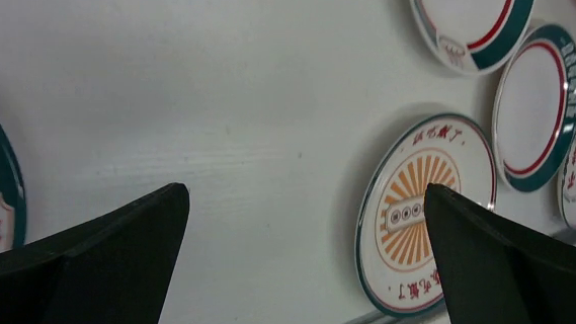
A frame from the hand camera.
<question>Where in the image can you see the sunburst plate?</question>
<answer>x=414, y=214</answer>
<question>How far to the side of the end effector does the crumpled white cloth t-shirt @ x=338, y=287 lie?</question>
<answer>not in frame</answer>
